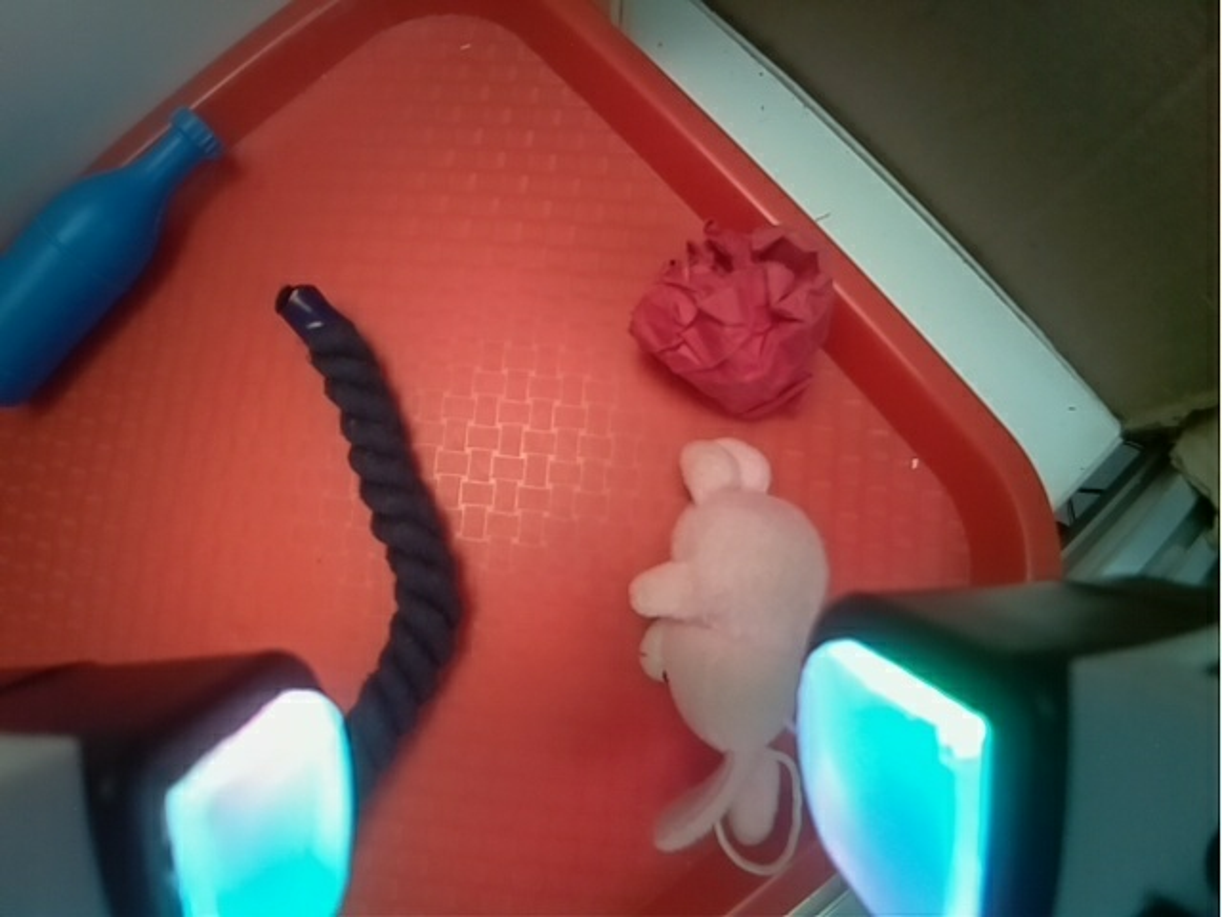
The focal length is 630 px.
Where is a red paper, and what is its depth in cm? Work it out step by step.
Position in the image: (736, 316)
Opposite edges: (694, 384), (801, 233)
Span in the image = √((801 − 694)² + (384 − 233)²) = 185 px
True span ≈ 4.3 cm
Depth = focal length × true span ÷ span in the image = 630 × 4.3 ÷ 185 = 14.6 cm
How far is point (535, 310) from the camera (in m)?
0.191
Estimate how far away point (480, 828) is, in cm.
17.3
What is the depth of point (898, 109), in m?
0.177
